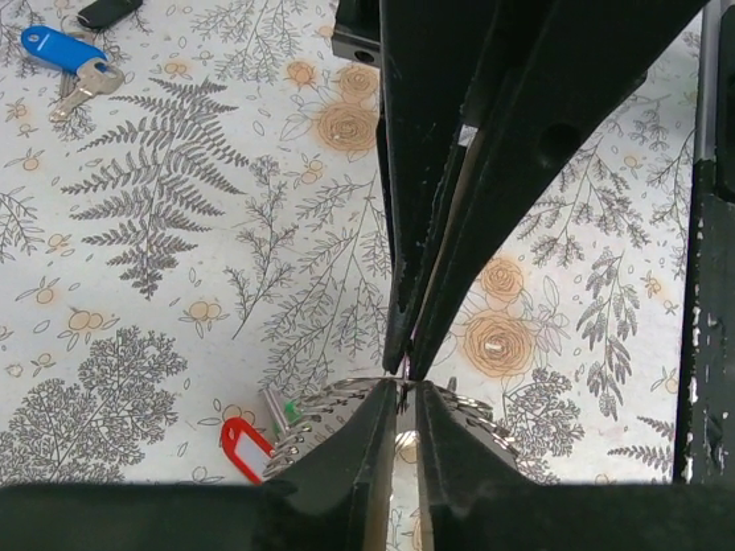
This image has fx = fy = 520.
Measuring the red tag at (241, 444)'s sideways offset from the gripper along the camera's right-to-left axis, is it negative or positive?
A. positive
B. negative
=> A. positive
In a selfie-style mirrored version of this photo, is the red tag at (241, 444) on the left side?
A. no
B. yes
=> A. no
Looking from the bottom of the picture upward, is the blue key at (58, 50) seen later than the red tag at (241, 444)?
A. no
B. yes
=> B. yes
